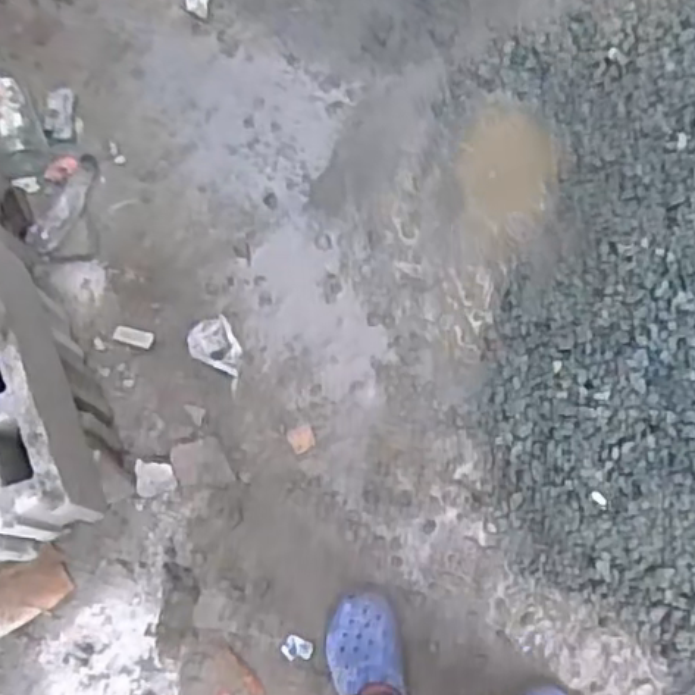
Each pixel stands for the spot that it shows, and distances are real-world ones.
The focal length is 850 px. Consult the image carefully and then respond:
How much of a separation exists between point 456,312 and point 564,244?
21.3cm

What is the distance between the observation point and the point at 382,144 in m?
1.512

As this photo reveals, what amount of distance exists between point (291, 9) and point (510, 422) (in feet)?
2.674

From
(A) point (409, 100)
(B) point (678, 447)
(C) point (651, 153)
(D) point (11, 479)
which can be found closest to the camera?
(D) point (11, 479)

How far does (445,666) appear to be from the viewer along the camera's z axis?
129.6cm

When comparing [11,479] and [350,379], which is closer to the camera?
[11,479]

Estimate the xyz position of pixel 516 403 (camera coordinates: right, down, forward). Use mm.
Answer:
(276, 93, 1365)

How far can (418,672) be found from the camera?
1.290 meters

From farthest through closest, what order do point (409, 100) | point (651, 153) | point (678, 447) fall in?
point (409, 100), point (651, 153), point (678, 447)

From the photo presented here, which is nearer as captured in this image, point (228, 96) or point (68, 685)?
point (68, 685)

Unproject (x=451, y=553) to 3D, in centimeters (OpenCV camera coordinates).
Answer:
(17.1, 33.6, 134.6)

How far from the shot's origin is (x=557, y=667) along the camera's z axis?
4.259 ft

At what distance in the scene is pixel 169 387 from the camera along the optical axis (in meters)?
1.405

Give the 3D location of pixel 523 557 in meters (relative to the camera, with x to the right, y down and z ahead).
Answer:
(0.287, 0.342, 1.337)

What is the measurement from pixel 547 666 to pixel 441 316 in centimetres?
60.1

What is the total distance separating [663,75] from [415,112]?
0.414 meters

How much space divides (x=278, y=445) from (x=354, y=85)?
0.645m

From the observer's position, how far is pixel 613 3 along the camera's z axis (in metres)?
1.511

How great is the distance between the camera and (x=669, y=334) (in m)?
1.257

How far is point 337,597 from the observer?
133.4 centimetres

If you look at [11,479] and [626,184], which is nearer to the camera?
[11,479]

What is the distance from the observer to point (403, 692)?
4.009 ft

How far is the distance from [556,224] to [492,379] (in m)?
0.294
